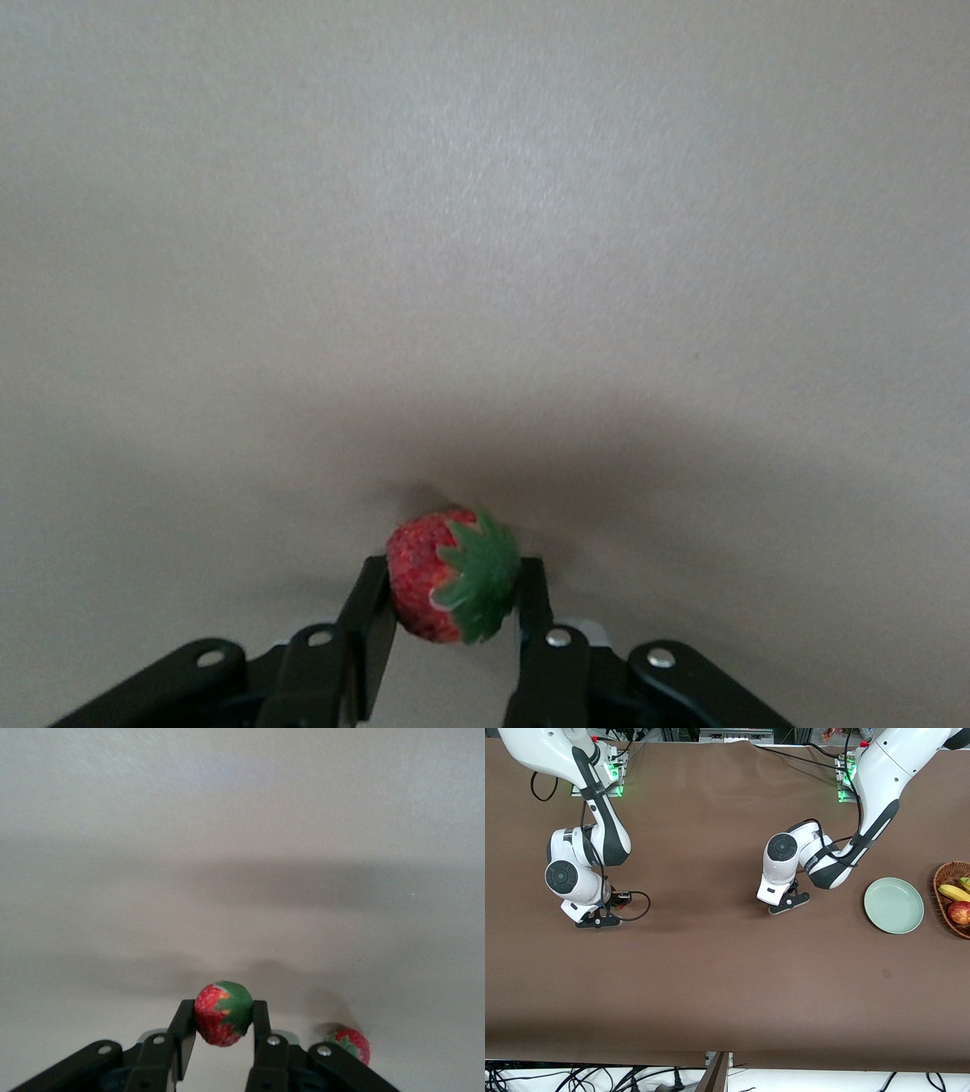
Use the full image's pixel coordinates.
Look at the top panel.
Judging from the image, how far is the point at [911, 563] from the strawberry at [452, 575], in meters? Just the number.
0.120

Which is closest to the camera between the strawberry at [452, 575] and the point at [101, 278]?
strawberry at [452, 575]

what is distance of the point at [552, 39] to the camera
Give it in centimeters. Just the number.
14.7

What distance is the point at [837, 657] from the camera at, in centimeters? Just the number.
15.6

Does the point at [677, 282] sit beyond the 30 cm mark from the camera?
no

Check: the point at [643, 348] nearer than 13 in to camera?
yes

